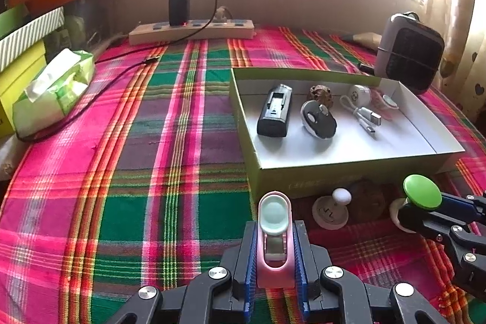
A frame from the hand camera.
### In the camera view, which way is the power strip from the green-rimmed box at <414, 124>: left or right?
Left

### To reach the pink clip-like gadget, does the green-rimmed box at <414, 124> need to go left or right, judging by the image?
Left

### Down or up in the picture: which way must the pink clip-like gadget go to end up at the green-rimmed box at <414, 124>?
Up

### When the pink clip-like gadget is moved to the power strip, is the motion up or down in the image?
Up

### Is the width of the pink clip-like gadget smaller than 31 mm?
Yes

